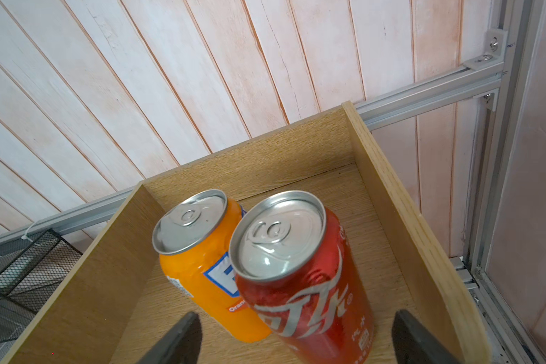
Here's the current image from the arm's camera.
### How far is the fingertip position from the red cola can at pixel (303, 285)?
roughly 16 millimetres

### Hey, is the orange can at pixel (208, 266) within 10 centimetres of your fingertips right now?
yes

